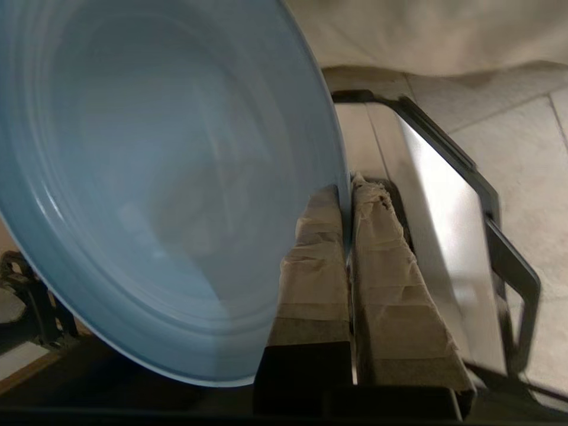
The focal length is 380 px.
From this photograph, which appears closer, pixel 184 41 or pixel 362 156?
pixel 184 41

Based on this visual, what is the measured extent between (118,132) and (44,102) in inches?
1.39

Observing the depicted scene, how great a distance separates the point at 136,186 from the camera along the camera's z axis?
21.5 centimetres

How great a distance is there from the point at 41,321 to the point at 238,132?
52.2 cm

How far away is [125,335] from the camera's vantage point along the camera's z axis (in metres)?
0.209

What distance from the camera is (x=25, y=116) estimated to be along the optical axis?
19.6cm

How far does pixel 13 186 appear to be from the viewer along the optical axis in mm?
202

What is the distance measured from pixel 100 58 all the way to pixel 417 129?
0.350 metres

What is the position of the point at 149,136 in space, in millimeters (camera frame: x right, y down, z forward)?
(-69, -40, 204)

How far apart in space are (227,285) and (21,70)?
0.463ft

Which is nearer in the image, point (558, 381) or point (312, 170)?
point (312, 170)

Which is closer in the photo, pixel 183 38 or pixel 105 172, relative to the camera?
pixel 183 38

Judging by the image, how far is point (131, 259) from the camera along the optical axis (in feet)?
0.732

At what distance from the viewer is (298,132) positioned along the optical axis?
155 millimetres

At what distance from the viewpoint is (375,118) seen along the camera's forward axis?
0.456 m

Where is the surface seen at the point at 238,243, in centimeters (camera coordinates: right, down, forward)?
(-2.3, 1.6, 20.0)

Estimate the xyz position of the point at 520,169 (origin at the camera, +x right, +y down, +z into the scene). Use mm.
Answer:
(408, -75, 621)

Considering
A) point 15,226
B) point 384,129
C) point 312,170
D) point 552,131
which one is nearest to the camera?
point 312,170

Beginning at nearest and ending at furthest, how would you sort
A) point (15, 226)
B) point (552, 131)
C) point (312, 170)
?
point (312, 170)
point (15, 226)
point (552, 131)

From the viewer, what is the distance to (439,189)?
1.461ft

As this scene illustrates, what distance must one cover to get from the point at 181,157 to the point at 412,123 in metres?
0.321

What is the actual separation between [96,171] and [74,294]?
0.066 m

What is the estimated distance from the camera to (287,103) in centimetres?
15.1
